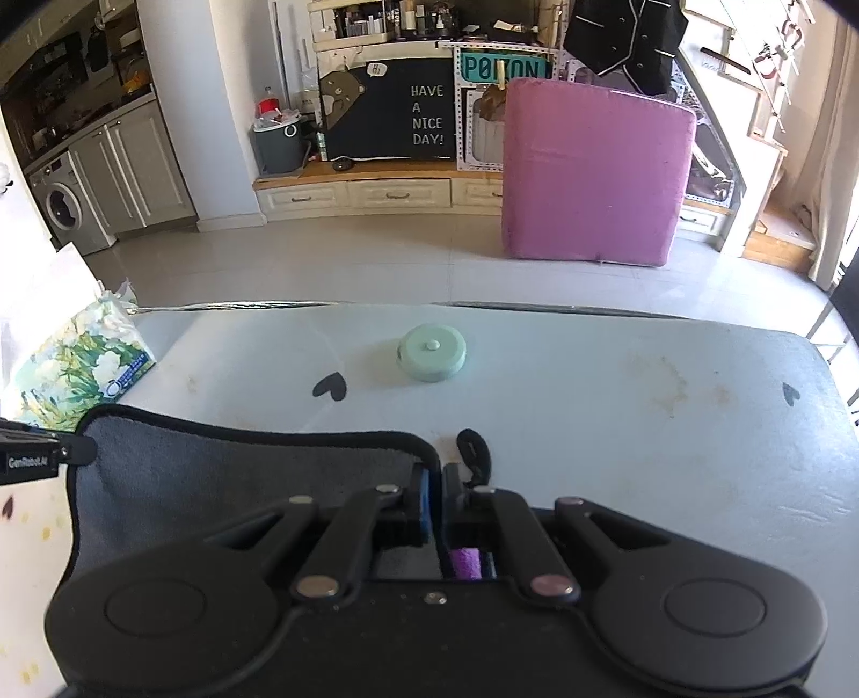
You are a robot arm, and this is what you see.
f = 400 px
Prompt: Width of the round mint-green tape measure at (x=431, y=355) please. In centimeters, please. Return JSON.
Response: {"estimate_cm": 5.3}

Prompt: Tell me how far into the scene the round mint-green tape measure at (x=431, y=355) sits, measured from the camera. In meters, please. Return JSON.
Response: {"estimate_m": 0.301}

